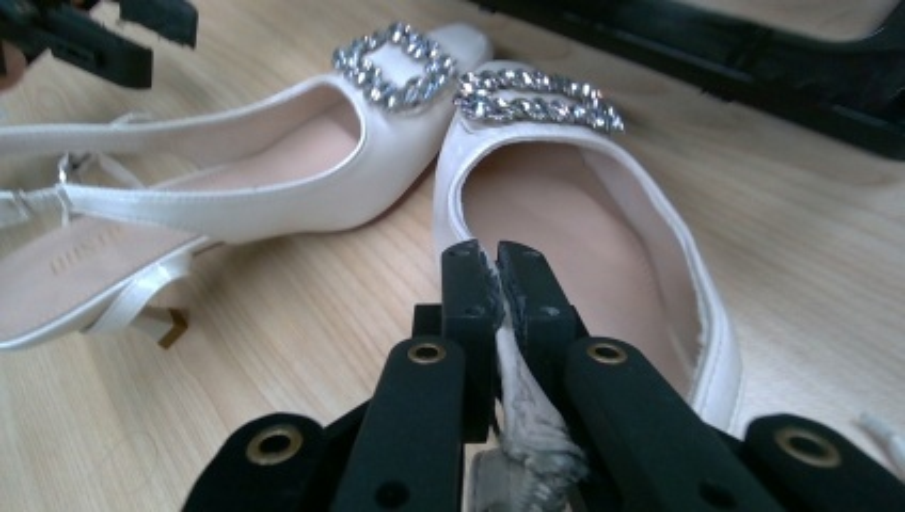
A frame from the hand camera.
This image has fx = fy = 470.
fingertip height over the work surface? 6.8cm
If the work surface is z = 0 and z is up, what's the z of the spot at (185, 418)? 0.0cm
